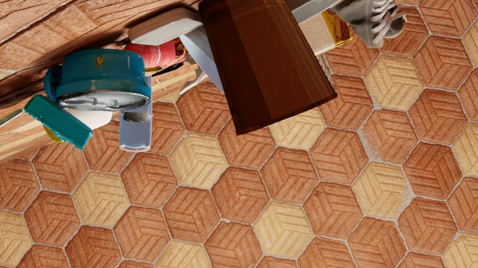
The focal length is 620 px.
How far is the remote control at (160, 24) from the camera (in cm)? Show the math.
Edge pixels: (129, 41), (198, 14)
Actual size parallel to the image plane ≈ 9.3 cm
Size in the image = √((198 - 129)² + (41 - 14)²) = 74 px
Distance = focal length × actual size / size in the image = 620 × 9.3 / 74 = 77.9 cm
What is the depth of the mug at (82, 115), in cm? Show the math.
Edge pixels: (49, 137), (111, 111)
Actual size parallel to the image plane ≈ 12.3 cm
Size in the image = √((111 - 49)² + (137 - 111)²) = 67 px
Distance = focal length × actual size / size in the image = 620 × 12.3 / 67 = 113.8 cm
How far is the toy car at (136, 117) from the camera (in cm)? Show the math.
Edge pixels: (146, 75), (143, 151)
Actual size parallel to the image plane ≈ 13.4 cm
Size in the image = √((146 - 143)² + (151 - 75)²) = 76 px
Distance = focal length × actual size / size in the image = 620 × 13.4 / 76 = 109.3 cm
